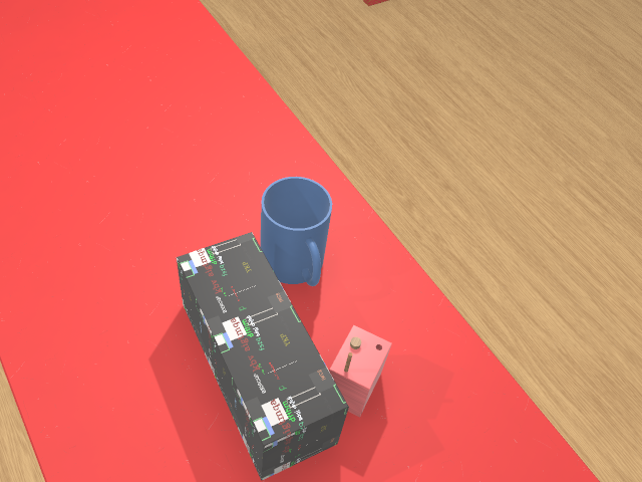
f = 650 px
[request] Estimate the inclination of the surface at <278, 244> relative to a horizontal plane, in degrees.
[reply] About 90°.
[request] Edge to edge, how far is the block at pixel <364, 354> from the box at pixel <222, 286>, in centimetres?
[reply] About 1.0cm.
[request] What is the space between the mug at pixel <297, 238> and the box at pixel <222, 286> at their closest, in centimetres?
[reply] About 2.3cm.
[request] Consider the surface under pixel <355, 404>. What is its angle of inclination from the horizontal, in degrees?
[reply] About 90°.
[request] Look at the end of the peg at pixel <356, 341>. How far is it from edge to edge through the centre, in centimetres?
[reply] About 1.2cm.
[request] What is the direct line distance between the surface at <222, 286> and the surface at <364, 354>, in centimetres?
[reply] About 17.5cm.
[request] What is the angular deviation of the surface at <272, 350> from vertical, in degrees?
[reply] About 90°.
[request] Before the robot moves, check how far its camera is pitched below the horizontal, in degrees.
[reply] About 52°.
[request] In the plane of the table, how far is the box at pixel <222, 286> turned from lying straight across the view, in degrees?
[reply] About 63°.
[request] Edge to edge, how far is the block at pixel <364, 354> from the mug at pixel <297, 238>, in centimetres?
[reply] About 8.1cm.
